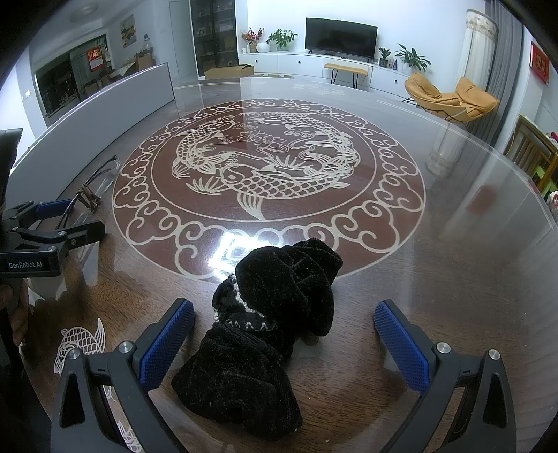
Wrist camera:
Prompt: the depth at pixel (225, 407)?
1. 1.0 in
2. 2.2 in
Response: 2

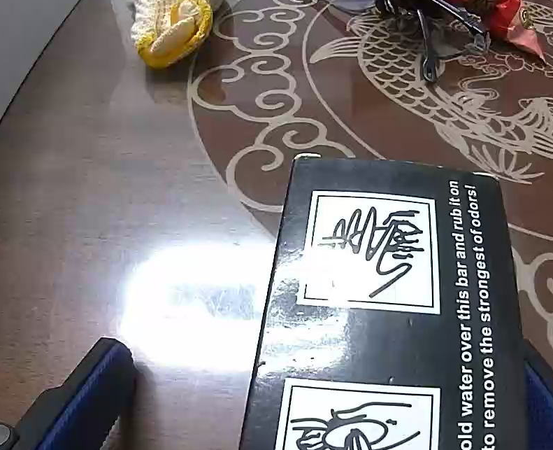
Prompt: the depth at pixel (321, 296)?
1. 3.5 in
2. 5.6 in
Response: 1

